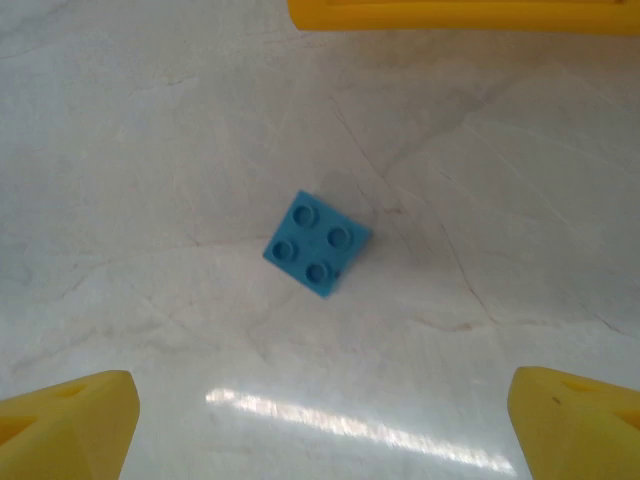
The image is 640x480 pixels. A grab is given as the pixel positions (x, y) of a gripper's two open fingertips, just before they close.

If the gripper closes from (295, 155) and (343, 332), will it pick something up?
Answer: Yes

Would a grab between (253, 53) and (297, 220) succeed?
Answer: No

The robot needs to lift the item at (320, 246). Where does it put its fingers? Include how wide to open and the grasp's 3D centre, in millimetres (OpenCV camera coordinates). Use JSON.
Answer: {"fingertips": [[270, 210], [377, 279]], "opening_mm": 55, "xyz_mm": [3, 1, 167]}

